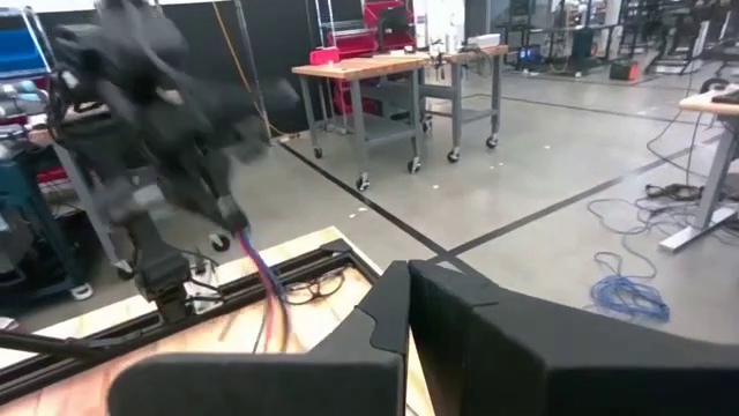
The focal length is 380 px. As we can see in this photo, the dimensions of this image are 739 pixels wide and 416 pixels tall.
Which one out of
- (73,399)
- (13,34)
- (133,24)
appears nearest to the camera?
(133,24)

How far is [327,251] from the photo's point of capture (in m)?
0.871

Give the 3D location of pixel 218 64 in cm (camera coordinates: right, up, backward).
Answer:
(-175.2, 168.1, -426.8)

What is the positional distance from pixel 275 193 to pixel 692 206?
318.8cm

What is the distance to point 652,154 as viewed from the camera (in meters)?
3.283

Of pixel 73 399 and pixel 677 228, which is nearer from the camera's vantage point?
pixel 73 399

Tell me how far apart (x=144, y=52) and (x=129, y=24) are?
34mm

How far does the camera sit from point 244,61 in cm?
440.9

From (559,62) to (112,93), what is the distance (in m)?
7.168

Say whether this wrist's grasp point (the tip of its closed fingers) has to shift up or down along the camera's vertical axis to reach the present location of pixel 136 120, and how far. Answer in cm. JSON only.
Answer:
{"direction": "up", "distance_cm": 9.9}

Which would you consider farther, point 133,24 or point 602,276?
point 602,276

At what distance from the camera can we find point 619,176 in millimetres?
2980

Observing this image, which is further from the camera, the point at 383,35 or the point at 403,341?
the point at 383,35

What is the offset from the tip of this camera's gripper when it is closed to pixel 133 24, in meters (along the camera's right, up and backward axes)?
(-0.215, 0.178, -0.209)

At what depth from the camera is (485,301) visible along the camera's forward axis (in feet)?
0.216

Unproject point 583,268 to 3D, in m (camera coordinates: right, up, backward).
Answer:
(1.169, -0.320, -2.036)

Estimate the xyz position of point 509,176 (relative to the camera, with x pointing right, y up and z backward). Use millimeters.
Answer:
(1203, 295, -3226)

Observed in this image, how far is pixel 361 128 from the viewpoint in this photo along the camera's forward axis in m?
3.247

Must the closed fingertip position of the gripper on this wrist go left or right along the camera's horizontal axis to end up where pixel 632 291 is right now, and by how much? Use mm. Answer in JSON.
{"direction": "right", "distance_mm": 1285}

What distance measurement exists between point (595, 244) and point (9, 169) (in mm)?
3250

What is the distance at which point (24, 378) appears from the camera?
2.053 feet

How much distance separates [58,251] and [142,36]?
2497mm

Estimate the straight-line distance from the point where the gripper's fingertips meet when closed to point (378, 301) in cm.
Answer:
3.4

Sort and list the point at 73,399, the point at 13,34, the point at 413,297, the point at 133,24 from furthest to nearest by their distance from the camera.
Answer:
the point at 13,34
the point at 73,399
the point at 133,24
the point at 413,297

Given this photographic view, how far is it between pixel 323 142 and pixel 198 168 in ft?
14.673

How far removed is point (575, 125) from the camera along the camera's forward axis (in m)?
4.207

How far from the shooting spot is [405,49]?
3.963 m
